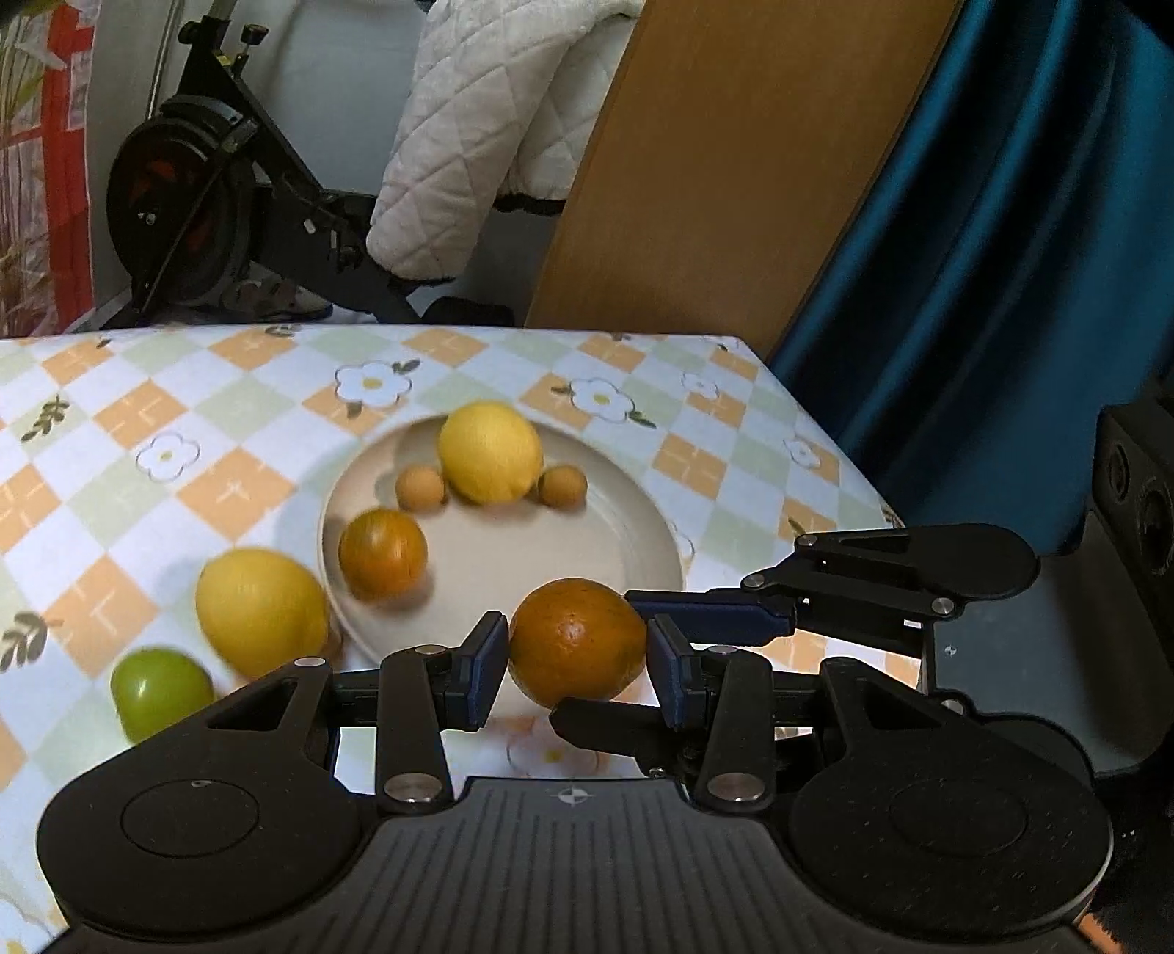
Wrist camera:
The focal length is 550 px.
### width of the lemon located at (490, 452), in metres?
Roughly 0.056 metres

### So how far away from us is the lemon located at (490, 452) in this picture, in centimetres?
Roughly 28.5 centimetres

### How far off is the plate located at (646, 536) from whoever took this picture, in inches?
Roughly 12.8 inches

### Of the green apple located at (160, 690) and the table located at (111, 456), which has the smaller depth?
The green apple

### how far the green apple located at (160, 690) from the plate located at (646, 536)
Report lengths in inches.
Roughly 10.5 inches

